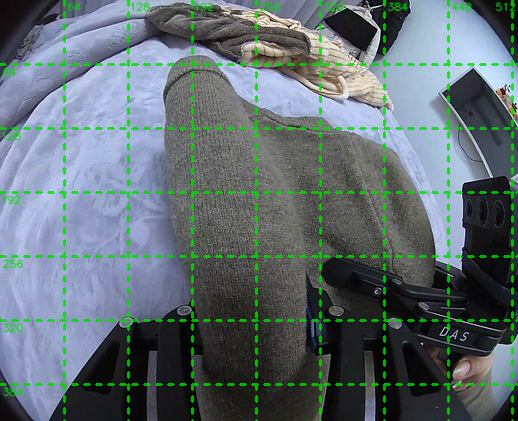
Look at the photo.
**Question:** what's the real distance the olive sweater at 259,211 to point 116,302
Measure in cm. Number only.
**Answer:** 15.8

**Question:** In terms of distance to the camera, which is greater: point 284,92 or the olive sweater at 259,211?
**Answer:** point 284,92

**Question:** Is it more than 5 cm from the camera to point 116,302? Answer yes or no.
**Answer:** Yes

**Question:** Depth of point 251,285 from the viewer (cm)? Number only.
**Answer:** 7.1

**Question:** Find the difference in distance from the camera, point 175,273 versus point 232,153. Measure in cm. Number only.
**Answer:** 8.0

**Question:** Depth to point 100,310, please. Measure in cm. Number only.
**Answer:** 12.2

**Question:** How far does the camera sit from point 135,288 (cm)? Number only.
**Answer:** 14.7

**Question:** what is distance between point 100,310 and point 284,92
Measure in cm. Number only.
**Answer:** 42.6

